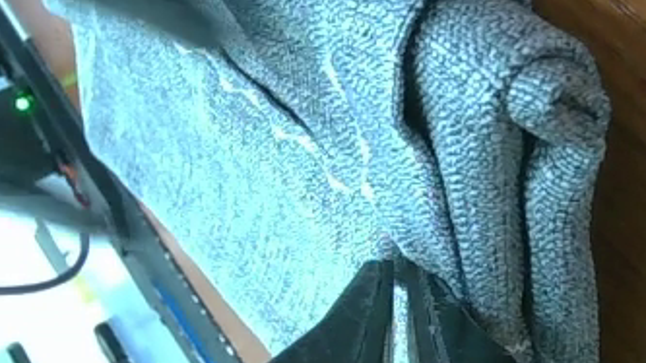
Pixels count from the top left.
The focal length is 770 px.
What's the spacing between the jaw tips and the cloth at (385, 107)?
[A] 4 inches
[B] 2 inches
[B]

